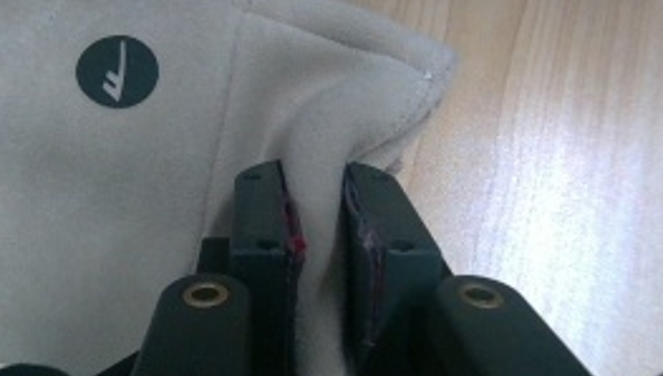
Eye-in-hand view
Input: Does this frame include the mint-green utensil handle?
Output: No.
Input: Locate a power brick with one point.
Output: No power brick in this image.
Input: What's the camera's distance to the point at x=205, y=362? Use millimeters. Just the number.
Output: 59
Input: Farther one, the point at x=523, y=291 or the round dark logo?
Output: point at x=523, y=291
